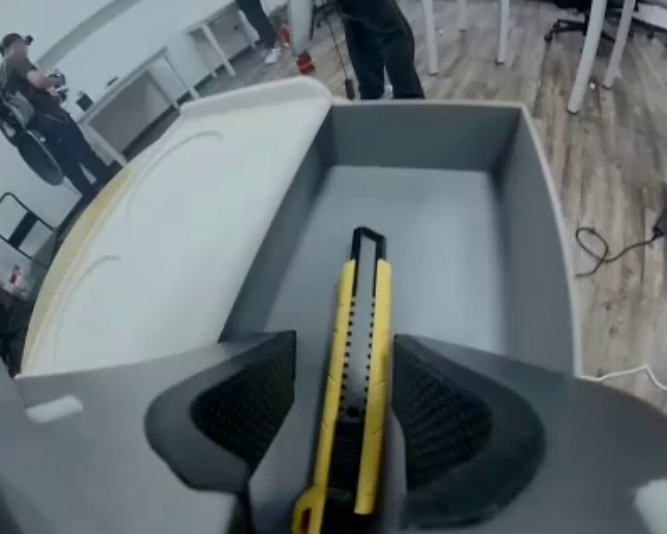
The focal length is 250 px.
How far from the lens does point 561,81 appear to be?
33.24 inches

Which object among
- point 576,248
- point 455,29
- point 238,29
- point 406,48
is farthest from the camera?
point 238,29

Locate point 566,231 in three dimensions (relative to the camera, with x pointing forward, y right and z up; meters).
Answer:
(0.654, 0.771, 0.080)

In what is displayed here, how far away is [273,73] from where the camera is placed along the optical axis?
1.83m

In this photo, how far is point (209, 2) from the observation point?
1732 millimetres

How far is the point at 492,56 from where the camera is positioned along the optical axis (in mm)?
1076

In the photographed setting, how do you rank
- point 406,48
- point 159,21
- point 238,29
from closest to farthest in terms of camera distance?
point 406,48 < point 159,21 < point 238,29

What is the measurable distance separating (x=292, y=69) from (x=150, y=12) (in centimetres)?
176.5

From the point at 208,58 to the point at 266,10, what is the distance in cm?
101.5

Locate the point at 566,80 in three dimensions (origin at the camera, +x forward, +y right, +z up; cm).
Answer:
(83.7, 131.1, 96.8)

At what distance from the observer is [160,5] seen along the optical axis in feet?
4.80

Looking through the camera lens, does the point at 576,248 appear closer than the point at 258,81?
Yes

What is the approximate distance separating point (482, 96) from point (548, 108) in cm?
34.1

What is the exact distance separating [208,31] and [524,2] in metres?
3.22

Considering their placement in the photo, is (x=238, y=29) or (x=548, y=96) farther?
(x=238, y=29)

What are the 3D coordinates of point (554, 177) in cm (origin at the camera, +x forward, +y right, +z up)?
(72.8, 84.4, 30.0)

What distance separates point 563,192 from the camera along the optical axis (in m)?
0.70

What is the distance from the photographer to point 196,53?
2.03 m

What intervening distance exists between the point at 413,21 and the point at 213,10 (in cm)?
225.2

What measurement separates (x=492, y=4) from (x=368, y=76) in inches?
83.11

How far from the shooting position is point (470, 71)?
3.548ft

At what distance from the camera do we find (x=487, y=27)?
121.4 cm
